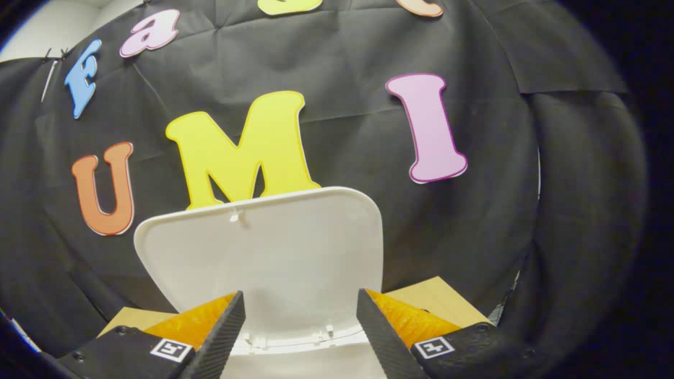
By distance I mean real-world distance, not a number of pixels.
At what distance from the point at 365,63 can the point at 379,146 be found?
240 millimetres

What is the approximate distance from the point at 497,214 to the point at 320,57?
715mm

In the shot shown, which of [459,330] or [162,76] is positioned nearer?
[459,330]

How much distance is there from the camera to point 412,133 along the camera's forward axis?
0.516 metres

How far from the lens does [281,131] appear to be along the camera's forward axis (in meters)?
0.487

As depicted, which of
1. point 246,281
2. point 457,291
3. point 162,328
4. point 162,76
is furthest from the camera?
point 457,291

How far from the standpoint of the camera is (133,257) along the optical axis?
449 mm

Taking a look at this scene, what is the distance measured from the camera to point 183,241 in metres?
0.124

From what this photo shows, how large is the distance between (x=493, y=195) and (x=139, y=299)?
1199mm

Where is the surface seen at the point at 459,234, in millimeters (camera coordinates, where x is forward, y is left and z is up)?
(593, -360, -145)

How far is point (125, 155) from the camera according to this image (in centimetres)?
42.0

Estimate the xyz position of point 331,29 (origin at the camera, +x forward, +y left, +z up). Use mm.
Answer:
(467, -6, 476)

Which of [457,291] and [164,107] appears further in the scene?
[457,291]

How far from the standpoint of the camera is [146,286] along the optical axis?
0.466 metres

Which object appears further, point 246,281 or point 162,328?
point 246,281

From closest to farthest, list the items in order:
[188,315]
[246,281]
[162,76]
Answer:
[188,315] → [246,281] → [162,76]

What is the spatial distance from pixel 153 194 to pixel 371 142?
563 mm

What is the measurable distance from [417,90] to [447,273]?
1.957 feet

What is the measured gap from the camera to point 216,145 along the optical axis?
46.5cm

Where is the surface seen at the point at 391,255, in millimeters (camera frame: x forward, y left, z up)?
(576, -147, -194)

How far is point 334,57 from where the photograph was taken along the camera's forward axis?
1.580ft

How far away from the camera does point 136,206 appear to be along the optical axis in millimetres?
442

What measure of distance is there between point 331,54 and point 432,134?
328mm
